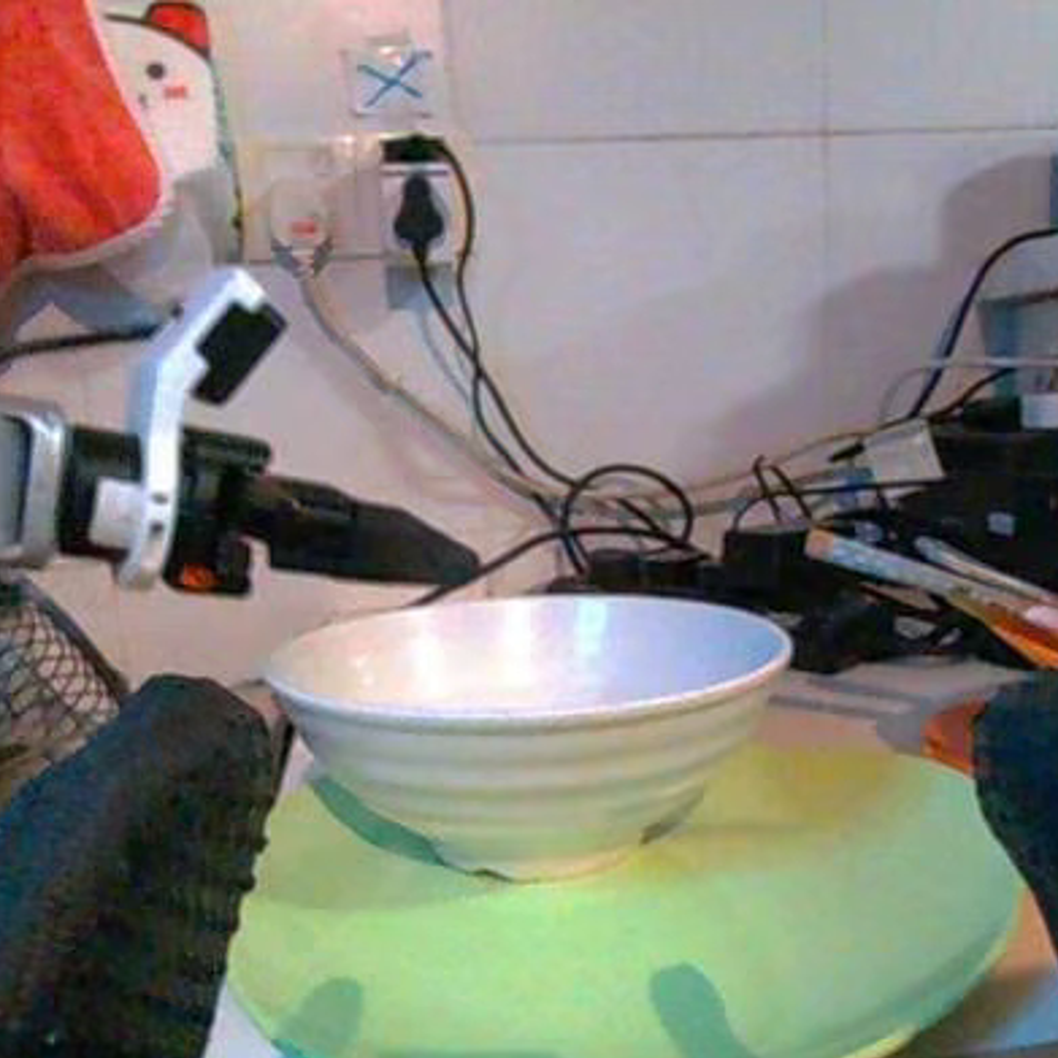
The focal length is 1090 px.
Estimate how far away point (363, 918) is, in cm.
30.3
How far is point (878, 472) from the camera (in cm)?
73.0
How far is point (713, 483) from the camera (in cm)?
85.8
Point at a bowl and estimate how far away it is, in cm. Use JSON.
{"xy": [520, 718], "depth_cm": 26.5}
